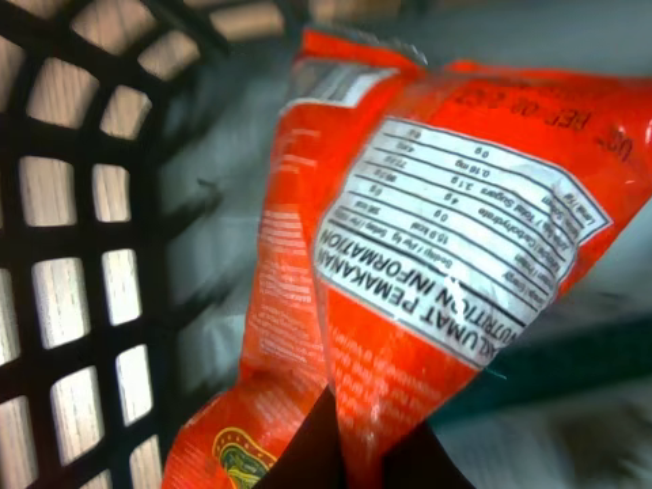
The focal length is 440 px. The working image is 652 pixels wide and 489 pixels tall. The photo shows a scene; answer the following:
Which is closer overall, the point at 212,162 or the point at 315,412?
the point at 315,412

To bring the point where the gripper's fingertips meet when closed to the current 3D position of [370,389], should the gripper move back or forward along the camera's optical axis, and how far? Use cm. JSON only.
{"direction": "back", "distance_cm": 2.9}

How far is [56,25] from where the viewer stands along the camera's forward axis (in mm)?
122

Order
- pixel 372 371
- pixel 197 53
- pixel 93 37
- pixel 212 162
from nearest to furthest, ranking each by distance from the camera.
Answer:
pixel 372 371
pixel 93 37
pixel 197 53
pixel 212 162

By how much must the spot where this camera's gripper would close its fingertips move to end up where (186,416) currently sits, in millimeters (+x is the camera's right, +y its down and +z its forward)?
(-63, 36, 88)

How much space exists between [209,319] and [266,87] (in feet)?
0.308

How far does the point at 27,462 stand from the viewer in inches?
5.05

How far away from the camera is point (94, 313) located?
0.495 feet

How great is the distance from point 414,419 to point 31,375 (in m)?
0.117

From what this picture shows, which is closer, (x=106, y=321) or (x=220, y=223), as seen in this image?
(x=106, y=321)

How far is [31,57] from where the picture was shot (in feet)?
0.402

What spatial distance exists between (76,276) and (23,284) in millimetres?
17

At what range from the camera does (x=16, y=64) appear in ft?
0.396

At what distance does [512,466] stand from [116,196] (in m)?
0.167

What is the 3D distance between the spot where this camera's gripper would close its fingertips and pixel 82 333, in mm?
98

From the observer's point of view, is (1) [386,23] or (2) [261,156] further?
(2) [261,156]

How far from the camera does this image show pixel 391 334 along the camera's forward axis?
2.58 inches

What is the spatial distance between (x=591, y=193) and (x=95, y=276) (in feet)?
0.483

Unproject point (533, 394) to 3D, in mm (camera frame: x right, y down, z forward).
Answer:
(70, 51, 143)

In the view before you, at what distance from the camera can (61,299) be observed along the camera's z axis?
0.461 feet

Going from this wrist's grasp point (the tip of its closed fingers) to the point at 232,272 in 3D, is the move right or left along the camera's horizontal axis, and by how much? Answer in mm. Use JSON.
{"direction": "left", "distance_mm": 43}

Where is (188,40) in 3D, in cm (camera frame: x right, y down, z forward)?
(-4.5, -6.7, 14.7)

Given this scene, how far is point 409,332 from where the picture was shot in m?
0.065

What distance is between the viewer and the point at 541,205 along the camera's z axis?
68 millimetres

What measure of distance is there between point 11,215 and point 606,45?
184mm

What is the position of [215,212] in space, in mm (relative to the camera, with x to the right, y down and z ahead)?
(-43, -13, 179)

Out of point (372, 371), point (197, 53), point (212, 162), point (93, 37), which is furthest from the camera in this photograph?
point (212, 162)
